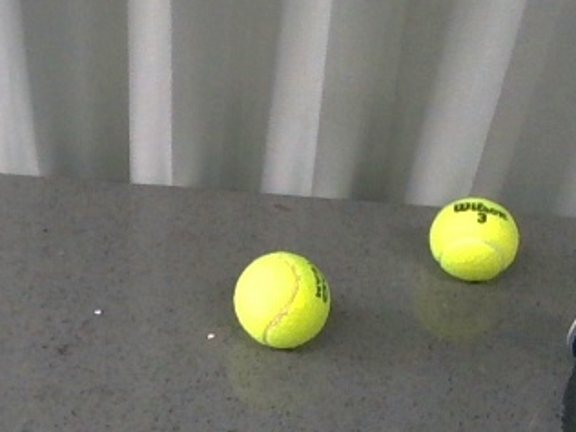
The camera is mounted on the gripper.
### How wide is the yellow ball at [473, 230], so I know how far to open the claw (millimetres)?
About 67 millimetres across.

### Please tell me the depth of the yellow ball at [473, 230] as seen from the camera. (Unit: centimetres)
58.1 centimetres, roughly.

